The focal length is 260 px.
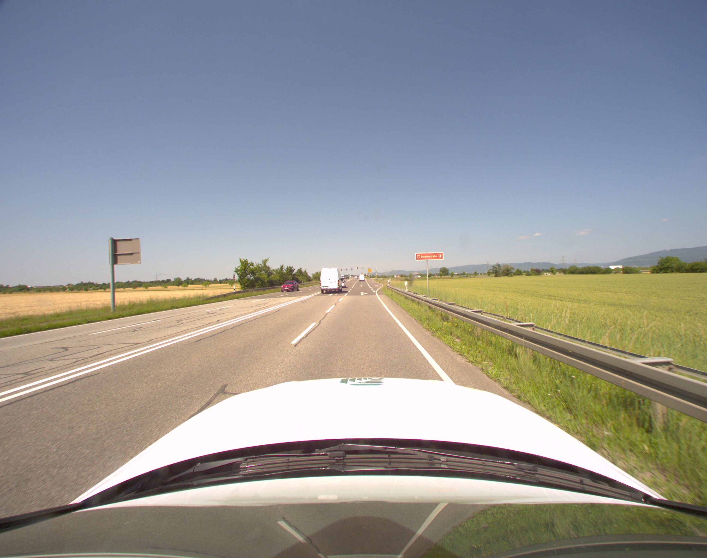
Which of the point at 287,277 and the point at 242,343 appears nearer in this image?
the point at 242,343

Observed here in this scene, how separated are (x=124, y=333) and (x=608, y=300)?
29.0 metres

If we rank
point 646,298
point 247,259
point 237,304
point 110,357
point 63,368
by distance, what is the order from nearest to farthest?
1. point 63,368
2. point 110,357
3. point 237,304
4. point 646,298
5. point 247,259

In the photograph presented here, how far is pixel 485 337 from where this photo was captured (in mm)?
5671

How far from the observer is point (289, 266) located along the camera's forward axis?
235ft

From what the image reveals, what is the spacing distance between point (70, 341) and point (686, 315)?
2415 centimetres

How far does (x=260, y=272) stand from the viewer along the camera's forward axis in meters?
44.9

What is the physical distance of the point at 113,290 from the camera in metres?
18.7

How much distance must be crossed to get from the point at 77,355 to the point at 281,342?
4.27 metres

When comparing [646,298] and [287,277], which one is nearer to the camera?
[646,298]

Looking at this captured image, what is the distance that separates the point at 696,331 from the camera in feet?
25.5

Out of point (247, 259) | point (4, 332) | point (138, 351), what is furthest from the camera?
point (247, 259)

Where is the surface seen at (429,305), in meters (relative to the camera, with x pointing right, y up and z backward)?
(2.70, -1.07, -10.11)

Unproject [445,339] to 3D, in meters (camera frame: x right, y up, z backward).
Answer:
(2.12, -1.50, -6.44)

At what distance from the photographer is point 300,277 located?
74.8 meters

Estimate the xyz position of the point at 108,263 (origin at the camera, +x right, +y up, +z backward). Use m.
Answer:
(-17.76, 0.98, -18.76)

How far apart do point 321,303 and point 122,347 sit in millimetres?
11076

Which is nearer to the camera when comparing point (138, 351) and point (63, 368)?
point (63, 368)

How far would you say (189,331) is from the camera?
8.11 m

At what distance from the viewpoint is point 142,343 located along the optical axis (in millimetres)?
6574

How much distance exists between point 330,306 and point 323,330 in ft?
22.3

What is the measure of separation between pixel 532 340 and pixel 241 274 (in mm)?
43300

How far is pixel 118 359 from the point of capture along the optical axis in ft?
17.3
